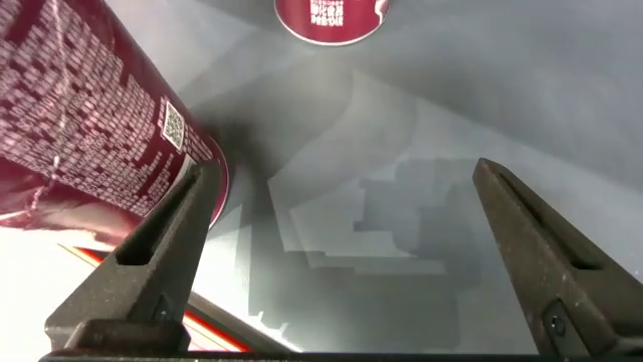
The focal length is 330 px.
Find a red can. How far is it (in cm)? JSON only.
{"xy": [325, 21], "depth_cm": 16.3}
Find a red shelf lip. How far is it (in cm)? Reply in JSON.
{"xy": [199, 327], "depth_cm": 13.6}
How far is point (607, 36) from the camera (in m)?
0.18
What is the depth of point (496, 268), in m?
0.14
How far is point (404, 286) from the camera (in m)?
0.14
